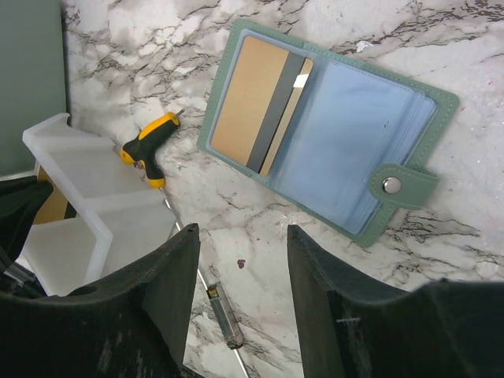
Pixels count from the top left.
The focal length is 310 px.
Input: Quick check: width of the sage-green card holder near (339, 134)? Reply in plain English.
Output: I'd say 4.0 inches.
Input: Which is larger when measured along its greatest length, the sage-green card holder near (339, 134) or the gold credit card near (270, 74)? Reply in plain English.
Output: The sage-green card holder, at its longest.
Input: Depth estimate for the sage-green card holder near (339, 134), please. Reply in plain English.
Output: Close to 7.7 inches.
